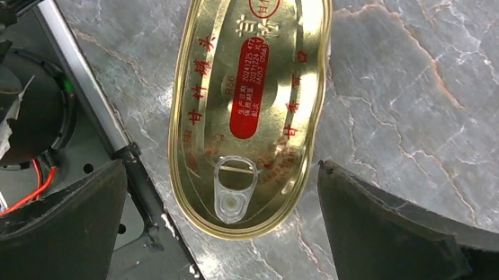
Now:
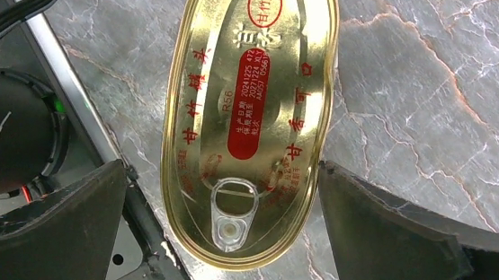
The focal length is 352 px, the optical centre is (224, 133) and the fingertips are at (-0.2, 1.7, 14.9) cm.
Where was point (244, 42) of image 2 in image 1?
[245, 31]
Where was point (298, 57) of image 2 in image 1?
[295, 46]
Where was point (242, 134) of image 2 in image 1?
[243, 115]
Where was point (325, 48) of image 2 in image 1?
[318, 38]
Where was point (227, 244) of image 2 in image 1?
[229, 216]
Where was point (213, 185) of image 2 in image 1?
[216, 162]
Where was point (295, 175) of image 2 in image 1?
[291, 153]
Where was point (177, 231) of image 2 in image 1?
[183, 203]
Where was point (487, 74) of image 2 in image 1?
[465, 62]
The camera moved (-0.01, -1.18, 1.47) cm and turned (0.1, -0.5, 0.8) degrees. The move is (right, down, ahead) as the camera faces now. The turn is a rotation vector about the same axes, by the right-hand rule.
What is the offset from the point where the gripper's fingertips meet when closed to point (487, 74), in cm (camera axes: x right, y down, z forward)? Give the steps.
Match in image 1: (465, 62)
Lens distortion: small
With the camera's turn undone = (465, 62) rotated by (-0.1, 0.5, -0.8) degrees = (468, 59)
Disparity in x = 468 - 487 = -19 px
Pixels from centre = 468 - 224 = 244 px
Depth = (focal length · move right - pixels from centre · move ahead) / disparity = (352 · (-0.01) - 244 · 1.47) / (-19) = (-3.52 - 358.68) / (-19) = -362.2 / (-19) = 19.1 cm
Right of the camera ≈ 14.5 cm
Down from the camera ≈ -3.2 cm
From the fingertips = (right, down, depth) - fingertips = (14.5, -3.2, 19.1) - (-0.2, 1.7, 14.9) = (14.7, -4.9, 4.2) cm
Between the fingers? no
